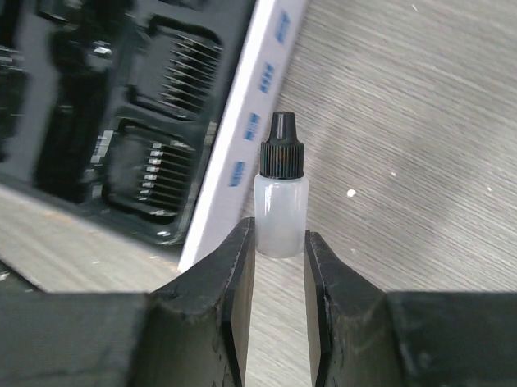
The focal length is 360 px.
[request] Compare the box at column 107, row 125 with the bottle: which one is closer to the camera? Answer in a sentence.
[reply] Weighing the box at column 107, row 125 against the bottle for camera distance, the nearer is the bottle.
